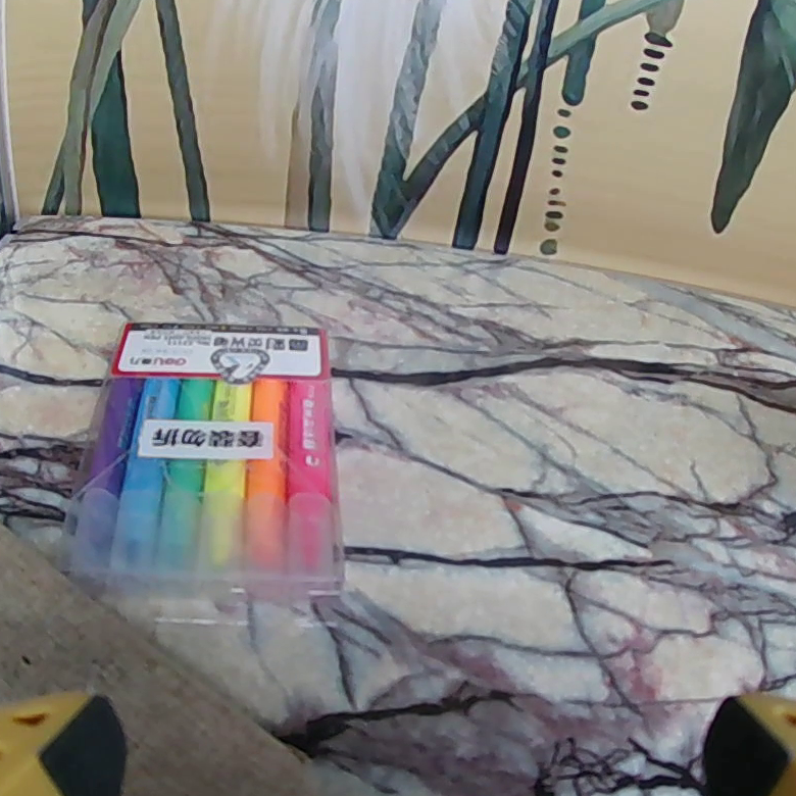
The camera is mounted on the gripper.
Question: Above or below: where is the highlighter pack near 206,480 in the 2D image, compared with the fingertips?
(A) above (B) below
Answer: A

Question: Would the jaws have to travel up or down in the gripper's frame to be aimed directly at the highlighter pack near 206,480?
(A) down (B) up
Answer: A

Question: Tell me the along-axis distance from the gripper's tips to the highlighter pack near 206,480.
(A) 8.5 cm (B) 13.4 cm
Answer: B

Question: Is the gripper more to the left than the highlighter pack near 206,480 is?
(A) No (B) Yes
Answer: A

